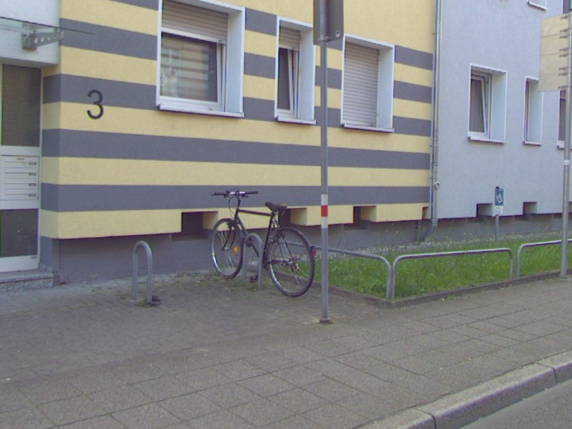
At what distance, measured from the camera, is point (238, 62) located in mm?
8050

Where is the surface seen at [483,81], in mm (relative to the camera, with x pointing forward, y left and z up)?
(12711, -3944, 2582)

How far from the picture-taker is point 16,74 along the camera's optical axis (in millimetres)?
6458

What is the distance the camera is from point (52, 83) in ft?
21.3

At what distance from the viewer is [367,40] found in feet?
32.9

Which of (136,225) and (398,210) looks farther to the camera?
(398,210)

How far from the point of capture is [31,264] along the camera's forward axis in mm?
6728

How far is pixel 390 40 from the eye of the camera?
10079mm

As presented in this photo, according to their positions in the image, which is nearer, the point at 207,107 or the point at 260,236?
the point at 260,236

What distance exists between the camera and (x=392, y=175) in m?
10.3

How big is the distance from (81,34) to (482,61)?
318 inches

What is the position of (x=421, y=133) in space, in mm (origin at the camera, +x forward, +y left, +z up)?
(10831, -2292, 1346)

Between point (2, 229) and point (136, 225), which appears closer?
point (2, 229)

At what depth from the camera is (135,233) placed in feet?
23.9

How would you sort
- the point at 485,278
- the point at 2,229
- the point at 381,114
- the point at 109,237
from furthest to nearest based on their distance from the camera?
the point at 381,114
the point at 485,278
the point at 109,237
the point at 2,229

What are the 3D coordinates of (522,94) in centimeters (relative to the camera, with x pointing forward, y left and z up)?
(1280, -473, 233)

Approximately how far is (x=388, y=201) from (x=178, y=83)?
13.6ft

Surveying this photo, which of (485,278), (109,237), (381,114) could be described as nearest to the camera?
(109,237)

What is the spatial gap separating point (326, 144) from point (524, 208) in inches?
229

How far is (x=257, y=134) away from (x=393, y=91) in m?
3.00

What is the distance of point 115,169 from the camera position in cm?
689

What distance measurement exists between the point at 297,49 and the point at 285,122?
120 centimetres

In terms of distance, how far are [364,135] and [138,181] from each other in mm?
4075
